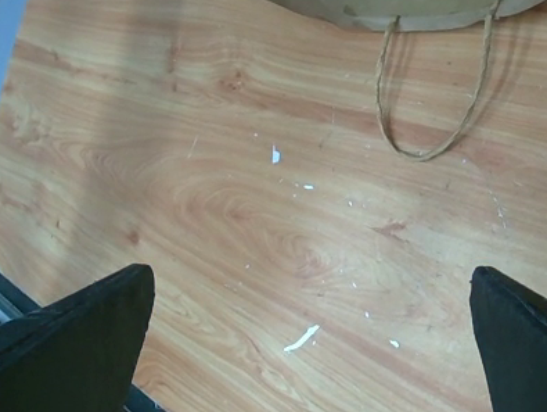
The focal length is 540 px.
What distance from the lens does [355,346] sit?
345 mm

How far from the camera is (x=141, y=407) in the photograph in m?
0.476

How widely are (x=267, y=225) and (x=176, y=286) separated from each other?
0.354 feet

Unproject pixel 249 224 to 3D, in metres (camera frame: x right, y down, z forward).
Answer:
(-0.017, 0.014, 0.419)

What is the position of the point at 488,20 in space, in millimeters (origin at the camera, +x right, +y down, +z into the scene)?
(125, -109, 303)

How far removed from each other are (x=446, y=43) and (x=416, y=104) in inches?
1.69

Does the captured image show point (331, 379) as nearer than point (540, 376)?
No

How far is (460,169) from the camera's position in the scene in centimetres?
31.6

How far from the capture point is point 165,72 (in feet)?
1.682

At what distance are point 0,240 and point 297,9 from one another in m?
0.479

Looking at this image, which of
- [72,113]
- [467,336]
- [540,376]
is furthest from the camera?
[72,113]

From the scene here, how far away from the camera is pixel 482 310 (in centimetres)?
13.3

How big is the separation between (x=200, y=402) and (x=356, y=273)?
17.2 cm

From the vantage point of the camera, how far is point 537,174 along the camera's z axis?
28.6cm

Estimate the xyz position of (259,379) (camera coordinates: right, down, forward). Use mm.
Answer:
(-9, 125, 392)

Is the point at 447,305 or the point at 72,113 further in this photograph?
the point at 72,113

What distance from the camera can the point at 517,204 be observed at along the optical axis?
11.46 inches

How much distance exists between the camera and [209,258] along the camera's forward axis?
44.2 cm

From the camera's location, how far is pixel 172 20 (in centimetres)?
51.8

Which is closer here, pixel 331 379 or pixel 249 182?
pixel 331 379

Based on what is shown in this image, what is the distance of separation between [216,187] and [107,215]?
14.8 cm

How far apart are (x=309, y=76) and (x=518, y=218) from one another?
7.40 inches

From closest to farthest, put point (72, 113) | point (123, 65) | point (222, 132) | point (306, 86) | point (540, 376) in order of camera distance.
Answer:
1. point (540, 376)
2. point (306, 86)
3. point (222, 132)
4. point (123, 65)
5. point (72, 113)
